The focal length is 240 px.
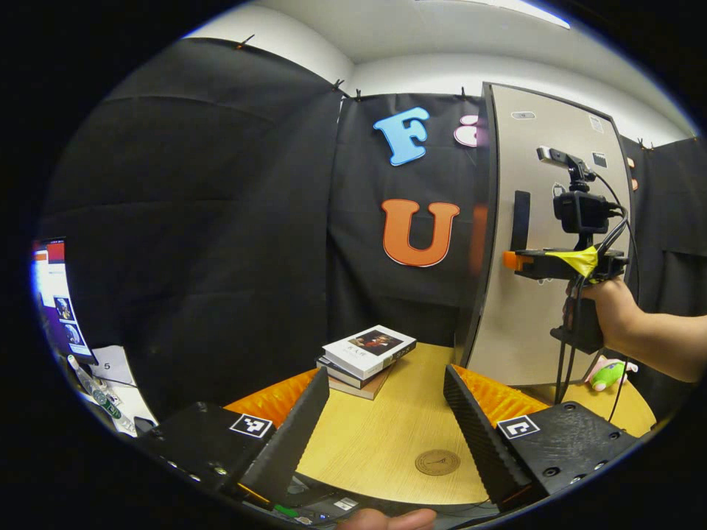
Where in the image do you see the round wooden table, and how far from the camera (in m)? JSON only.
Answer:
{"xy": [367, 441], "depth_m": 0.373}

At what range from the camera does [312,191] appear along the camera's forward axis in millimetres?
896

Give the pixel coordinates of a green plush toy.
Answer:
(607,374)

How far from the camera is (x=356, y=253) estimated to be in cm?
98.4

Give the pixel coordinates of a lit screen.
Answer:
(51,295)

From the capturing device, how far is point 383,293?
0.955 meters

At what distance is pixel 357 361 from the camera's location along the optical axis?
1.792ft

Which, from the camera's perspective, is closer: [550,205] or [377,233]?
[550,205]

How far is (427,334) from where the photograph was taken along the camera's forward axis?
88.8cm

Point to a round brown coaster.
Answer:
(437, 461)

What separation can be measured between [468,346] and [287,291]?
689mm

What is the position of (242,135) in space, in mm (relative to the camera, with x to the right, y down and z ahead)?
(-399, -487, 623)

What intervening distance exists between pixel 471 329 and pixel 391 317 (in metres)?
0.549

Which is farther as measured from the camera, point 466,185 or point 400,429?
point 466,185

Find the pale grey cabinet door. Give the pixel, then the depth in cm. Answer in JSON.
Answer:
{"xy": [554, 226], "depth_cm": 32.4}

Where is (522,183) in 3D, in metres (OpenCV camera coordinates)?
(0.314, -0.182, 0.340)

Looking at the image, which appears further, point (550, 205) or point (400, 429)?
point (400, 429)

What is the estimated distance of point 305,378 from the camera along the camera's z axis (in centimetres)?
13.3

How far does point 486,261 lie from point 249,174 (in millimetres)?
764

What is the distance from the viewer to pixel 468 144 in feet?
2.507

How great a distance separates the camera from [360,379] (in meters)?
0.528

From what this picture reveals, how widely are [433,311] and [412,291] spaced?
4.90 inches
